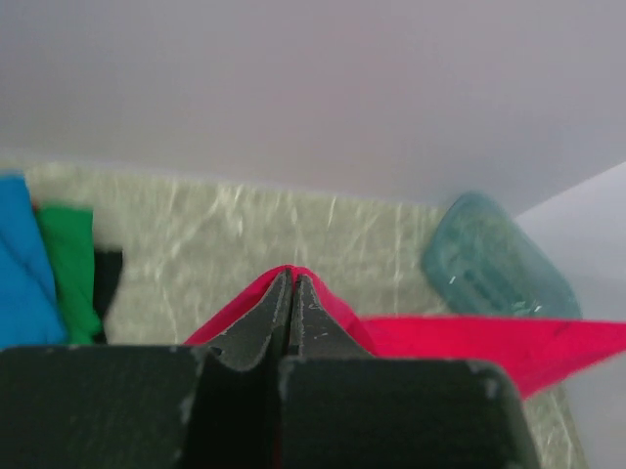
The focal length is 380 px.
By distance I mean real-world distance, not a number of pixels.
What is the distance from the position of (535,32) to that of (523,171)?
13.87 inches

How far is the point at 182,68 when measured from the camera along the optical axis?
1.372 ft

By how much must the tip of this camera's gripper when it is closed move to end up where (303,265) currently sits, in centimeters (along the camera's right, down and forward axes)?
(-0.7, 2.9, 48.7)

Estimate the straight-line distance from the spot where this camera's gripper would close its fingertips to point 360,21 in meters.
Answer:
0.342

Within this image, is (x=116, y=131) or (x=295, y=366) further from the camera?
(x=116, y=131)

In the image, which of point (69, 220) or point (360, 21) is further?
point (69, 220)

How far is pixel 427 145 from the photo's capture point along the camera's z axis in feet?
1.996

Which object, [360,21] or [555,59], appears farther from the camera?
[555,59]

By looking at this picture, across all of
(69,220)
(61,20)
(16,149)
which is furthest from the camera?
(16,149)

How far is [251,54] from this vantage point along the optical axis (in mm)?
411

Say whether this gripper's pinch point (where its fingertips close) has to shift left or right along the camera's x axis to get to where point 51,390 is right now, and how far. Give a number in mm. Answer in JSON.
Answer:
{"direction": "left", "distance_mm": 16}

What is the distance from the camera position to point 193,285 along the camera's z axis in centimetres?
54.8

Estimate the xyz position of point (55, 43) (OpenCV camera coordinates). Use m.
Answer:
(-0.253, -0.191, 0.373)

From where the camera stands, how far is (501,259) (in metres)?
0.847

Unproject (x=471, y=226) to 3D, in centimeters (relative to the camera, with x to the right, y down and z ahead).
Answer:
(35.6, -2.4, 84.6)

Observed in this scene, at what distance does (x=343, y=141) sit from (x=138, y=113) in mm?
283

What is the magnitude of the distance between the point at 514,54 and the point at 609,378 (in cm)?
65.2

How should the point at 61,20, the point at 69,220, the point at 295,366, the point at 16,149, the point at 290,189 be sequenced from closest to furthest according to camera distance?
the point at 295,366, the point at 61,20, the point at 69,220, the point at 16,149, the point at 290,189

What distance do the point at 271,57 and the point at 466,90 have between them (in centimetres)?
26.1

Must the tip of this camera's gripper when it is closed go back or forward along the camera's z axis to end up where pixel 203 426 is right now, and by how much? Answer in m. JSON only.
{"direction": "back", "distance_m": 0.110}

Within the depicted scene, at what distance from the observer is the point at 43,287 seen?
15.10 inches

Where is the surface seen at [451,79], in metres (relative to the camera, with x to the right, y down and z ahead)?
(0.176, -0.199, 0.480)

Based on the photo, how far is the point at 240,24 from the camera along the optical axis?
0.377m

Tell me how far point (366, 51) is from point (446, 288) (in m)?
0.488

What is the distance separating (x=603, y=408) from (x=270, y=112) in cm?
82.4

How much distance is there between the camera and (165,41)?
15.12 inches

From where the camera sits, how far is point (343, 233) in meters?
0.696
